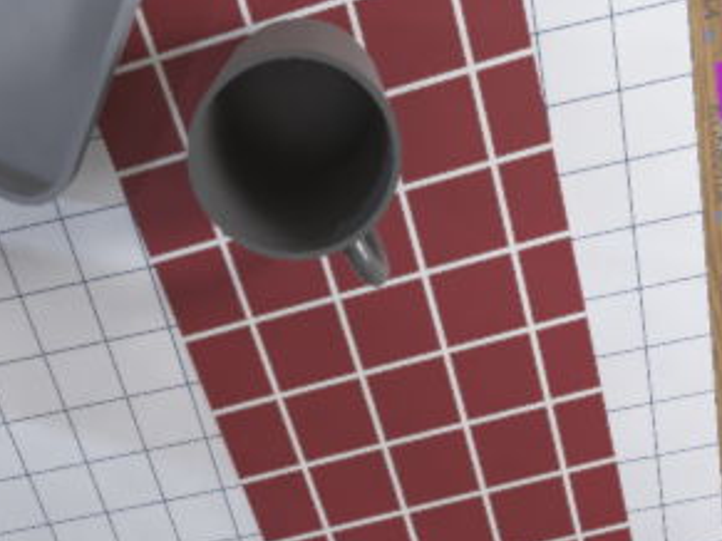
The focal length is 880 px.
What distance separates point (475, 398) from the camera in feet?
1.604

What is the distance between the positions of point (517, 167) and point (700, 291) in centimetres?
12.4

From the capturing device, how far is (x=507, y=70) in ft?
1.393

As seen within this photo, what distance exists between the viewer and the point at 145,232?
446 mm

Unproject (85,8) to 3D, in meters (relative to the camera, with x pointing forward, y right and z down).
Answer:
(0.402, -0.127, -0.121)

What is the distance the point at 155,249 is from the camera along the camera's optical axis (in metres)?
0.449

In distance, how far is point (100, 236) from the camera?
17.58 inches

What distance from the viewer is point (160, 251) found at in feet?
1.476

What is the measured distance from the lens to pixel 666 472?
0.513 metres

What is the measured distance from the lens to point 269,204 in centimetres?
38.2

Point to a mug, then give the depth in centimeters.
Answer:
(298, 147), 42.9 centimeters

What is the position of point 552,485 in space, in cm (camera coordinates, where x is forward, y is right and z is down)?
(51.2, 11.1, 12.5)
